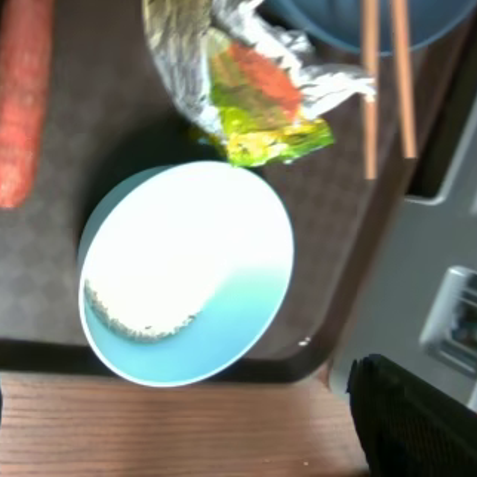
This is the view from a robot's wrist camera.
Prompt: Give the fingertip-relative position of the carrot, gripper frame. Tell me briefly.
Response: 6.4 cm to the left, 2.9 cm up and 13.1 cm forward, relative to the hand.

